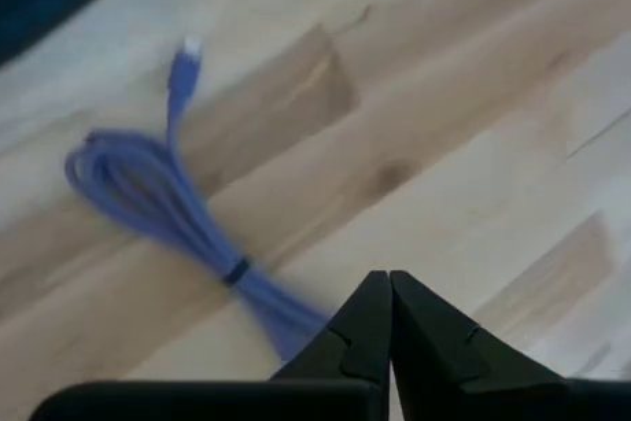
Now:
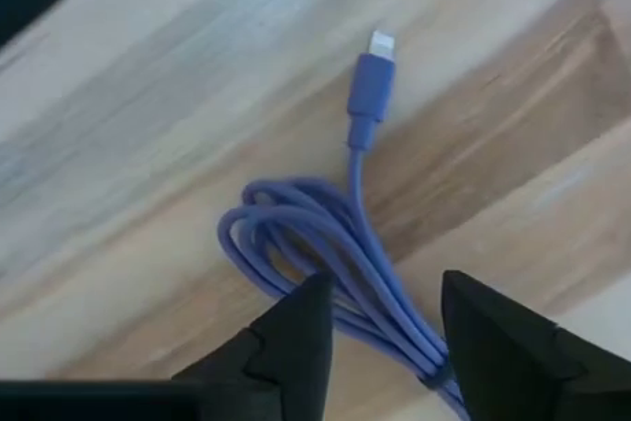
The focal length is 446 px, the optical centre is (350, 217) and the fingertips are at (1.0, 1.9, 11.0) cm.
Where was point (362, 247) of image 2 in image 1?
[180, 180]
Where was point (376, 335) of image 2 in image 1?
[189, 247]
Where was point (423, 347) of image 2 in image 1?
[222, 254]
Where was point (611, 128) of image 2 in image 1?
[340, 117]
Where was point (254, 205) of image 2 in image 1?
[97, 145]
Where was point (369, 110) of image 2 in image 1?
[182, 88]
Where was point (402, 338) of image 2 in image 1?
[207, 248]
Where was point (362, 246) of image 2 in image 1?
[180, 179]
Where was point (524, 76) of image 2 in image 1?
[286, 78]
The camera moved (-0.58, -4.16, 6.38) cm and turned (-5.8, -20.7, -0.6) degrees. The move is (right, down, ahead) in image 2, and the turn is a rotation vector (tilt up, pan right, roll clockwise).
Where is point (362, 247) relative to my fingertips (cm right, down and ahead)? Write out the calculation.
Match in image 1: (180, 180)
Lens distortion: small
Without the rotation = (180, 180) rotated by (5.8, 20.7, 0.6) degrees = (348, 137)
Parallax in y = 137 - 247 = -110 px
Pixels from centre = 137 - 217 = -80 px
Depth = (focal length * move down - pixels from centre * move ahead) / parallax = (446 * (-4.16) - (-80) * 6.38) / (-110) = (-1855.36 - (-510.4)) / (-110) = -1344.96 / (-110) = 12.2 cm
Right of the camera = (x - centre x) * depth / focal length = (362 - 350) * 12.2 / 446 = 0.3 cm
Down from the camera = (y - centre y) * depth / focal length = (247 - 217) * 12.2 / 446 = 0.8 cm
Offset = (right, down, depth) - fingertips = (0.3, 0.8, 12.2) - (1.0, 1.9, 11.0) = (-0.7, -1.1, 1.2) cm
Would closing now pinch that exact spot? no
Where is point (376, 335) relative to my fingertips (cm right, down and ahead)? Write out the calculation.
Match in image 1: (189, 247)
Lens distortion: small
Without the rotation = (189, 247) rotated by (5.8, 20.7, 0.6) degrees = (357, 200)
Parallax in y = 200 - 335 = -135 px
Pixels from centre = 200 - 217 = -17 px
Depth = (focal length * move down - pixels from centre * move ahead) / parallax = (446 * (-4.16) - (-17) * 6.38) / (-135) = (-1855.36 - (-108.46)) / (-135) = -1746.9 / (-135) = 12.9 cm
Right of the camera = (x - centre x) * depth / focal length = (376 - 350) * 12.9 / 446 = 0.8 cm
Down from the camera = (y - centre y) * depth / focal length = (335 - 217) * 12.9 / 446 = 3.4 cm
Offset = (right, down, depth) - fingertips = (0.8, 3.4, 12.9) - (1.0, 1.9, 11.0) = (-0.2, 1.5, 1.9) cm
Would closing now pinch that exact spot? no
